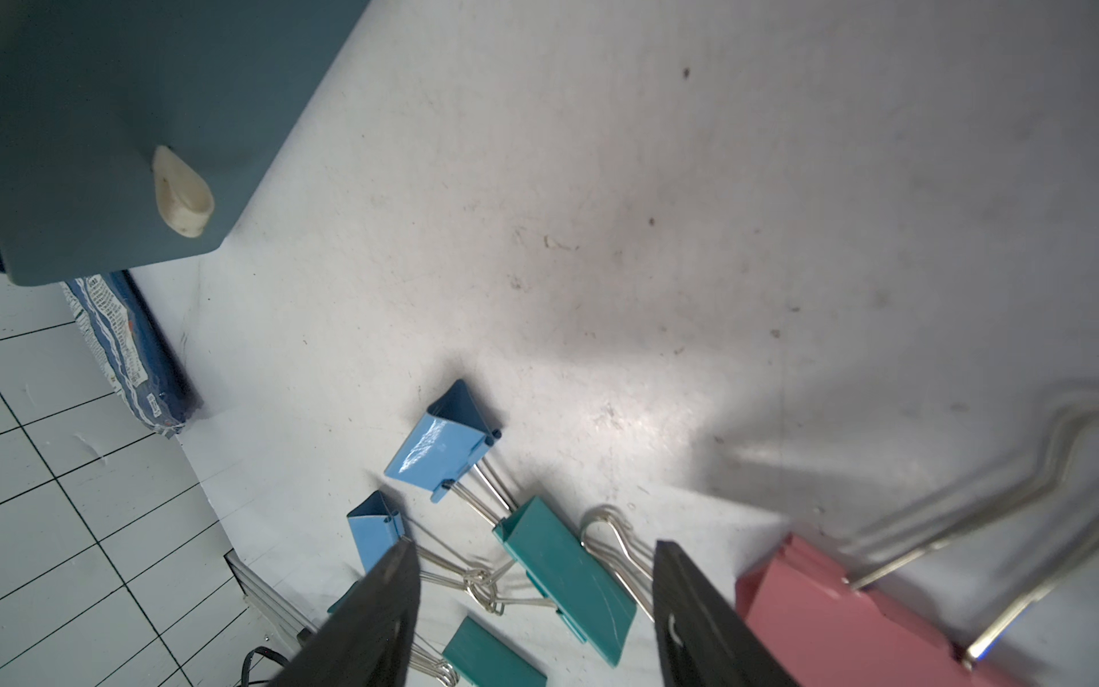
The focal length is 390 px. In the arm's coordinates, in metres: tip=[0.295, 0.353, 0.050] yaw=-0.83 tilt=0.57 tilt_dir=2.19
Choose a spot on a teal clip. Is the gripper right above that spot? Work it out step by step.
Teal clip: pixel (565, 570)
Where the gripper would land: (595, 478)
Offset right in the picture ~ -0.004 m
Offset up in the picture ~ -0.029 m
Picture right, in the arm's axes = (cos(yaw), sin(yaw)) = (cos(-0.83), sin(-0.83)) = (0.675, -0.738)
Picture up, in the arm's axes = (-sin(yaw), cos(yaw)) = (0.738, 0.675)
Move = offset right * picture right + offset up * picture up = -0.004 * (0.675, -0.738) + (-0.029) * (0.738, 0.675) = (-0.024, -0.017) m
Target = tip + move = (0.295, 0.353) + (-0.024, -0.017) = (0.271, 0.336) m
Length of the move = sqrt((-0.024)**2 + (-0.017)**2) = 0.029 m
Lined up (within 0.02 m)? 0.029 >= 0.02, so no
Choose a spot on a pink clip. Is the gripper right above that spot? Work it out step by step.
Pink clip: pixel (831, 608)
Where the gripper would land: (595, 478)
Offset right in the picture ~ 0.060 m
Offset up in the picture ~ 0.001 m
Picture right, in the arm's axes = (cos(yaw), sin(yaw)) = (cos(-0.83), sin(-0.83)) = (0.675, -0.738)
Picture up, in the arm's axes = (-sin(yaw), cos(yaw)) = (0.738, 0.675)
Move = offset right * picture right + offset up * picture up = 0.060 * (0.675, -0.738) + 0.001 * (0.738, 0.675) = (0.041, -0.044) m
Target = tip + move = (0.295, 0.353) + (0.041, -0.044) = (0.336, 0.309) m
Length of the move = sqrt(0.041**2 + (-0.044)**2) = 0.060 m
Lined up (within 0.02 m)? 0.060 >= 0.02, so no
